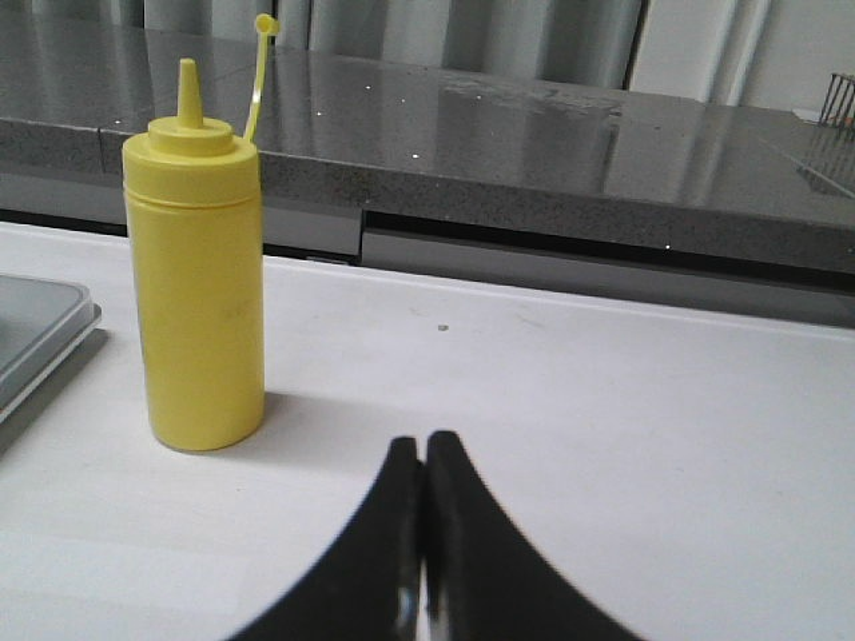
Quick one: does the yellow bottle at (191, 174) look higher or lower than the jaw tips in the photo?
higher

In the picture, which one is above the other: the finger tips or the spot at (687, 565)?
the finger tips

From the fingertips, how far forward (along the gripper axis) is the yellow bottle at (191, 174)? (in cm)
19.4 centimetres

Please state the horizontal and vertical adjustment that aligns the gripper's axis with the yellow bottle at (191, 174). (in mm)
left by 106 millimetres and up by 23 millimetres

